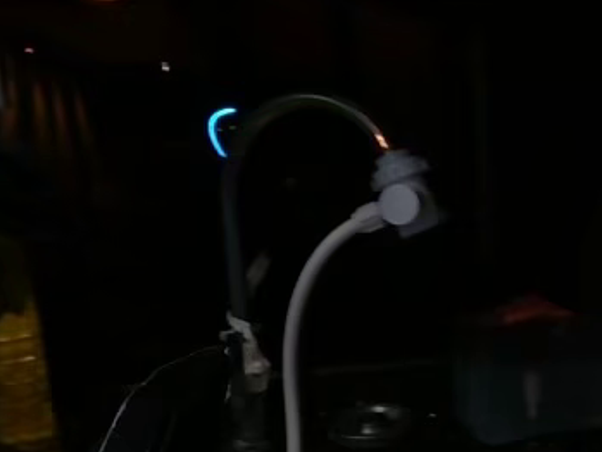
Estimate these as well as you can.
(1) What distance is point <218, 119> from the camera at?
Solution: 62.8 centimetres
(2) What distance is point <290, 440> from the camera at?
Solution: 53.1 centimetres
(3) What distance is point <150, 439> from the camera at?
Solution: 7.8 centimetres
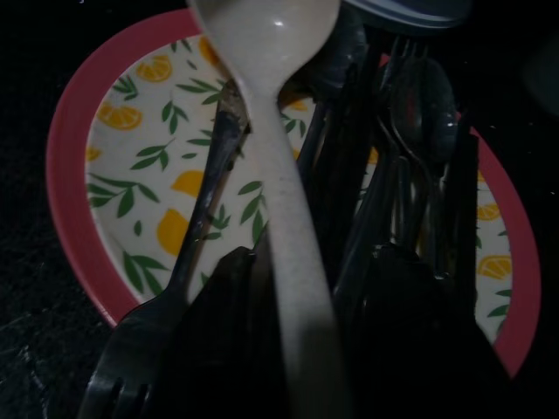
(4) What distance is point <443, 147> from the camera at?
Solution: 16.7 centimetres
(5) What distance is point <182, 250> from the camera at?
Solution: 11.7 centimetres
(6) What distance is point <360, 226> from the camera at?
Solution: 13.5 centimetres
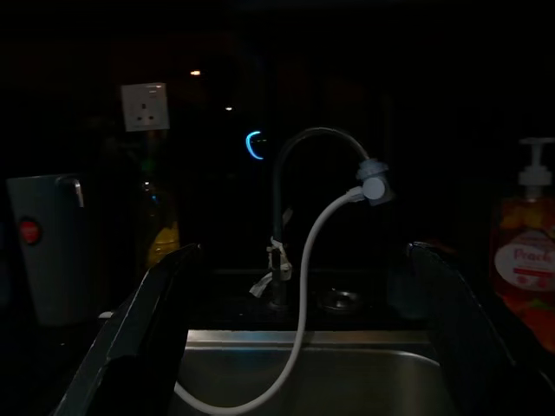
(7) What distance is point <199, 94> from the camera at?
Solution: 59.9 centimetres
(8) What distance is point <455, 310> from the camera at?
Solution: 7.8 centimetres
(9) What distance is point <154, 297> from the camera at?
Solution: 7.5 centimetres
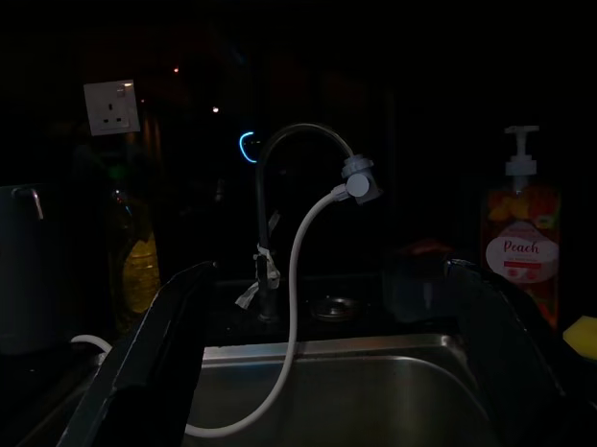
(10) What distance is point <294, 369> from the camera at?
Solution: 53.5 centimetres
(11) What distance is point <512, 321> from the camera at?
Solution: 7.6 centimetres
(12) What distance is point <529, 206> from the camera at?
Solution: 43.7 centimetres
